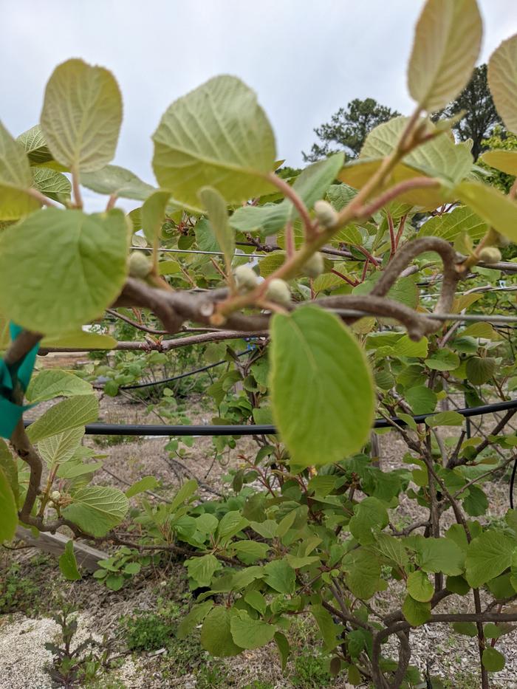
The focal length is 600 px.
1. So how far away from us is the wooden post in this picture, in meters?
1.95 m from the camera.
